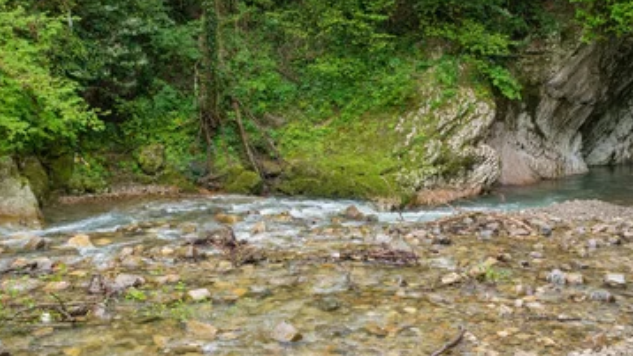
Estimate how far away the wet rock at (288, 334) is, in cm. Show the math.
Opposite edges: (271, 334), (302, 334)
Real size ≈ 29.6 cm
Apparent size = 302 − 271 = 31 px
Focal length ≈ 560 px
Distance = focal length × real size / apparent size = 560 × 29.6 / 31 = 534.7 cm
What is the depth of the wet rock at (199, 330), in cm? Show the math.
Opposite edges: (185, 327), (217, 334)
Real size ≈ 32.1 cm
Apparent size = √((217 − 185)² + (334 − 327)²) = 33 px
Distance = focal length × real size / apparent size = 560 × 32.1 / 33 = 544.7 cm
